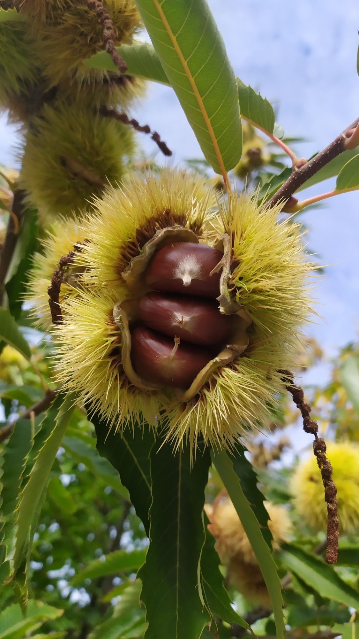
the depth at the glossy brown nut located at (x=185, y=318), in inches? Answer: 6.5 inches
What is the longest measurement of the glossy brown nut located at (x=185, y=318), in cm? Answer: 2.8 centimeters
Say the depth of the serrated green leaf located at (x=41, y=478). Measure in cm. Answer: 18.5 centimeters
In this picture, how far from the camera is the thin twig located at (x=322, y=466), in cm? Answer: 16.2 centimeters
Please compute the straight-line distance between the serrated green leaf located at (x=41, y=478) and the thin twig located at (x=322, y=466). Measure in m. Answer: 0.089 meters
